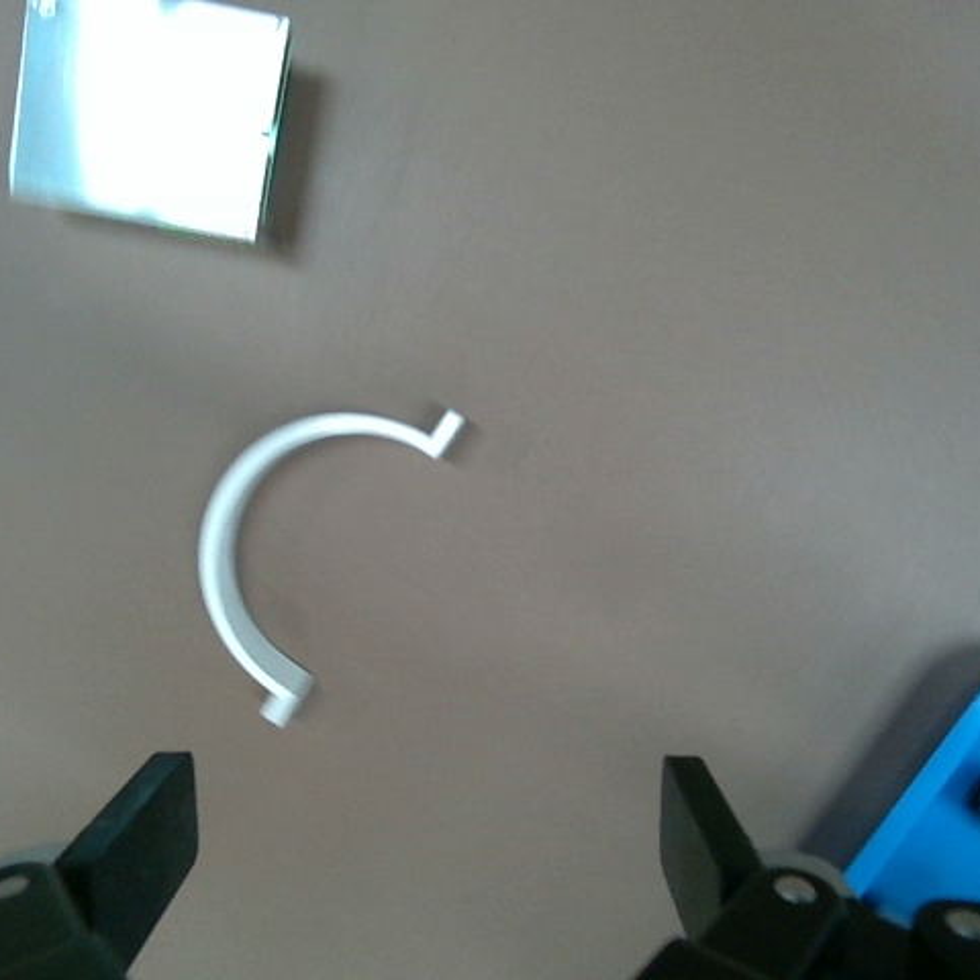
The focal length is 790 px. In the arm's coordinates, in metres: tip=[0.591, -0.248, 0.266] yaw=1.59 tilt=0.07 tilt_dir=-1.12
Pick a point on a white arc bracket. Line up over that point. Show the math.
White arc bracket: pixel (219, 550)
Going straight down, the gripper lands at: (490, 552)
Error right in the picture ≈ -0.148 m
Error up in the picture ≈ 0.005 m
Picture right, in the arm's axes = (cos(yaw), sin(yaw)) = (cos(1.59), sin(1.59)) = (-0.019, 1.000)
Picture up, in the arm's axes = (-sin(yaw), cos(yaw)) = (-1.000, -0.019)
Move = error right × picture right + error up × picture up = -0.148 × (-0.019, 1.000) + 0.005 × (-1.000, -0.019) = (-0.002, -0.148) m
Goal = tip + move = (0.591, -0.248) + (-0.002, -0.148) = (0.589, -0.396) m
Distance to move = √((-0.002)² + (-0.148)²) = 0.148 m
Lined up before moving (within 0.02 m)? 0.148 ≥ 0.02, so no
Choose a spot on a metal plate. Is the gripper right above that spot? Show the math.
Metal plate: pixel (152, 113)
Going straight down, the gripper lands at: (490, 552)
Error right in the picture ≈ -0.161 m
Error up in the picture ≈ 0.226 m
Picture right, in the arm's axes = (cos(yaw), sin(yaw)) = (cos(1.59), sin(1.59)) = (-0.019, 1.000)
Picture up, in the arm's axes = (-sin(yaw), cos(yaw)) = (-1.000, -0.019)
Move = error right × picture right + error up × picture up = -0.161 × (-0.019, 1.000) + 0.226 × (-1.000, -0.019) = (-0.223, -0.165) m
Goal = tip + move = (0.591, -0.248) + (-0.223, -0.165) = (0.368, -0.413) m
Distance to move = √((-0.223)² + (-0.165)²) = 0.277 m
Lined up (within 0.02 m)? 0.277 ≥ 0.02, so no
